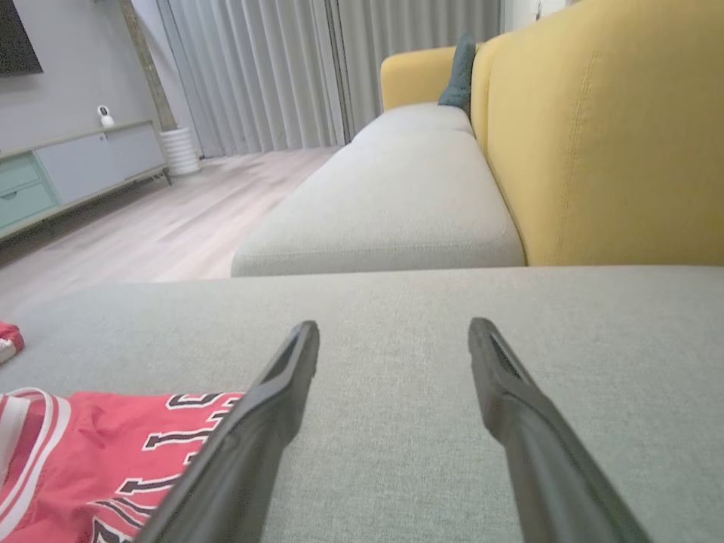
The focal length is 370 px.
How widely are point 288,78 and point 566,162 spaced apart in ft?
12.097

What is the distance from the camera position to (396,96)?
2.741m

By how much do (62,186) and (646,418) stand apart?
289.1 cm

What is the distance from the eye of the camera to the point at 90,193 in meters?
2.459

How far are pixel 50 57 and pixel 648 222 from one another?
11.619ft

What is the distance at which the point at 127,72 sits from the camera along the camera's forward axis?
322.1 cm

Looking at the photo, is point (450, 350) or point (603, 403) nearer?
point (603, 403)

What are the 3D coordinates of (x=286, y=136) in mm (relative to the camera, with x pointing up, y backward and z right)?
(1345, -3906, -744)

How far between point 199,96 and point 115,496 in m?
4.394

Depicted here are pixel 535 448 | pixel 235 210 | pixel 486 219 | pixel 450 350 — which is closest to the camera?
pixel 535 448

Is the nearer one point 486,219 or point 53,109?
point 486,219

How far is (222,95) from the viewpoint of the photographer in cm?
387.5

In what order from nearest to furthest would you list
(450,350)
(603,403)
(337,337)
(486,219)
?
(603,403) → (450,350) → (337,337) → (486,219)

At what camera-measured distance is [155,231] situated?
2.109 meters

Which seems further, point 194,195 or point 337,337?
point 194,195

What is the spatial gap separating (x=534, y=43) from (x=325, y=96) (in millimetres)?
3255

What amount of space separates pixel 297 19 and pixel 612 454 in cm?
400.8

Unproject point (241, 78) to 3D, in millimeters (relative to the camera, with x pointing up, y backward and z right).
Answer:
(1835, -3761, -1140)

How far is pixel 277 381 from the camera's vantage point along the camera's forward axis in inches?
3.36

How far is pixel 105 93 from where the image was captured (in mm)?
3024

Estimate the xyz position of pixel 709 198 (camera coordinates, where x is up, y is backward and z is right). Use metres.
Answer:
(0.099, -0.461, 0.463)

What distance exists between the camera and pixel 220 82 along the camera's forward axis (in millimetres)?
3819

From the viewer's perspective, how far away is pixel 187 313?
46.5 centimetres
